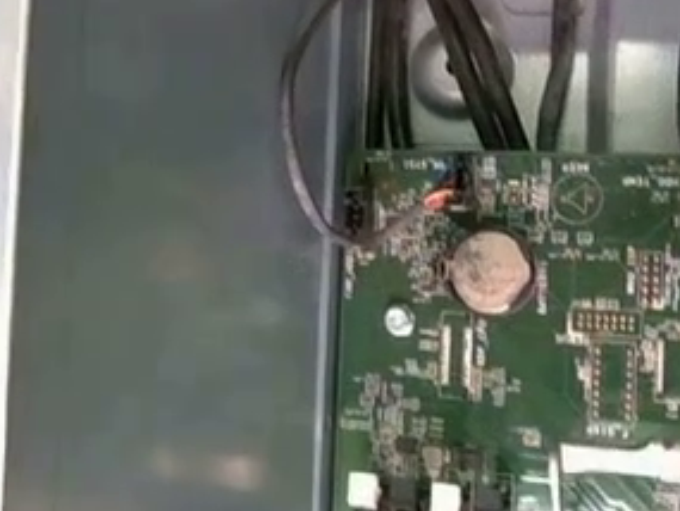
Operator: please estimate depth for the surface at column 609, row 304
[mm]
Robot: About 229 millimeters.
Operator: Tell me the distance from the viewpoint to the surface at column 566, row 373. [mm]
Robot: About 232 millimeters.
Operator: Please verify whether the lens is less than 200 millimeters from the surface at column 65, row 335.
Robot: Yes.
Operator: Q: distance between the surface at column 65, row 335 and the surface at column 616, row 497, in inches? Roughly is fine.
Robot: About 6 inches.
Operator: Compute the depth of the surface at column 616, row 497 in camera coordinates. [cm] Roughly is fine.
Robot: About 23 centimeters.
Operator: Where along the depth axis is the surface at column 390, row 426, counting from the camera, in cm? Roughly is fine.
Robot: About 25 centimeters.
